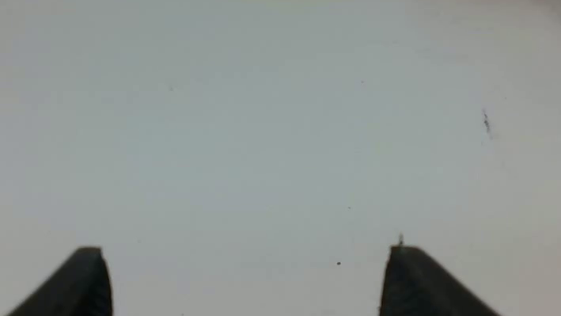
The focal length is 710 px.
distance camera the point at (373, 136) 34.6cm from the camera.
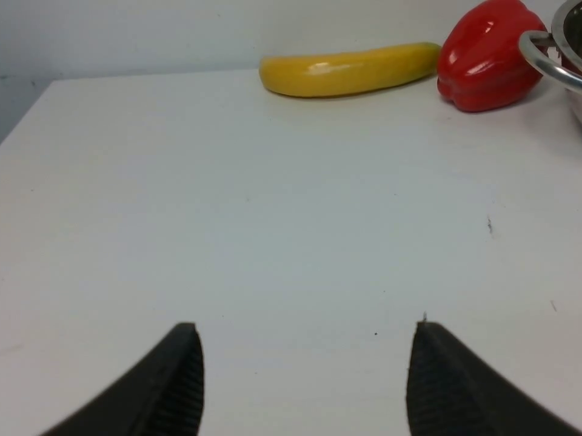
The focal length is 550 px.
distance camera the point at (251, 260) 33.3cm from the camera.
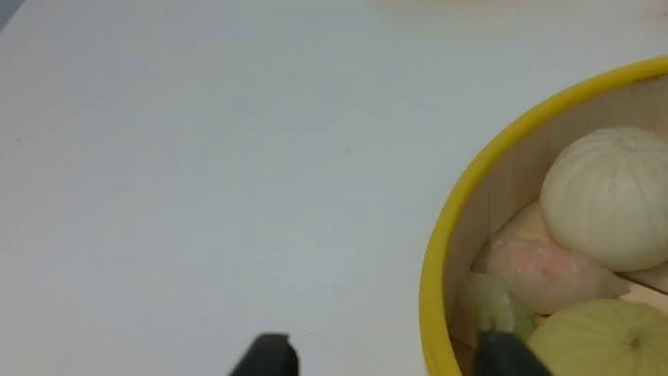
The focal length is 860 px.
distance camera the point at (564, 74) 40.6cm from the camera.
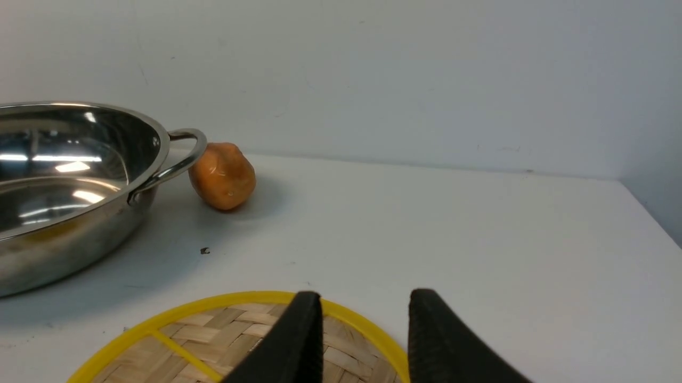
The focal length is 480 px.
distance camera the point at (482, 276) 40.4cm from the camera.
